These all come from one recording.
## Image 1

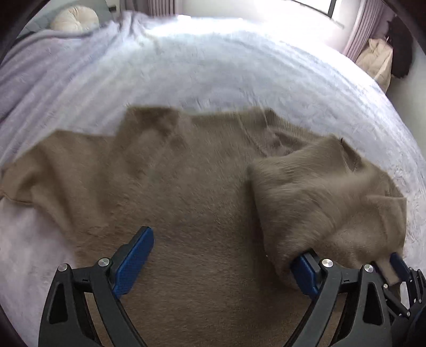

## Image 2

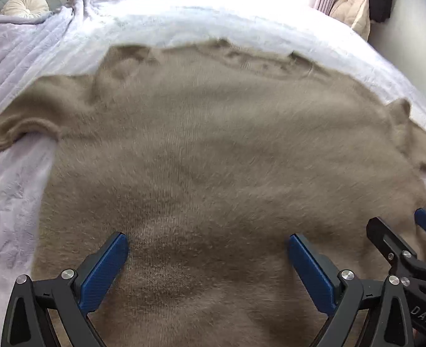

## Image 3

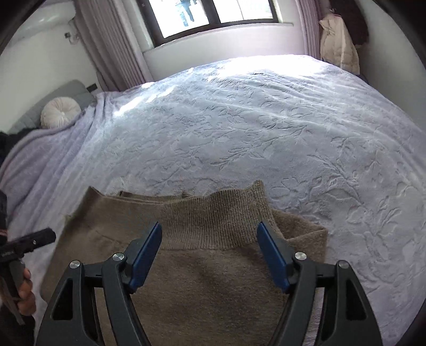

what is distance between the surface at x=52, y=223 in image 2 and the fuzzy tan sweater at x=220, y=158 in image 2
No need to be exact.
The distance of the surface at x=52, y=223 in image 2 from the fuzzy tan sweater at x=220, y=158 in image 2 is about 14 cm.
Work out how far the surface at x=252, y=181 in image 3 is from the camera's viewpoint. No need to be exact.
The surface at x=252, y=181 in image 3 appears at a camera distance of 22 cm.
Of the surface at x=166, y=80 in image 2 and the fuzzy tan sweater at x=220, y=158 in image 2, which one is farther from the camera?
Of the two, the fuzzy tan sweater at x=220, y=158 in image 2 and the surface at x=166, y=80 in image 2, the farther is the surface at x=166, y=80 in image 2.
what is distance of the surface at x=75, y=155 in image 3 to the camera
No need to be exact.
The range from the camera to the surface at x=75, y=155 in image 3 is 58 cm.
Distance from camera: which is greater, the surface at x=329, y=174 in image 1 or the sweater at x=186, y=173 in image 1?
Of the pair the surface at x=329, y=174 in image 1 and the sweater at x=186, y=173 in image 1, the one farther out is the sweater at x=186, y=173 in image 1.
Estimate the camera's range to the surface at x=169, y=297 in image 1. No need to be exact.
Seen from the camera, the surface at x=169, y=297 in image 1 lies at a depth of 10 cm.
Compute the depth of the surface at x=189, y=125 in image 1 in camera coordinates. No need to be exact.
Relative to the camera, the surface at x=189, y=125 in image 1 sits at a depth of 17 cm.
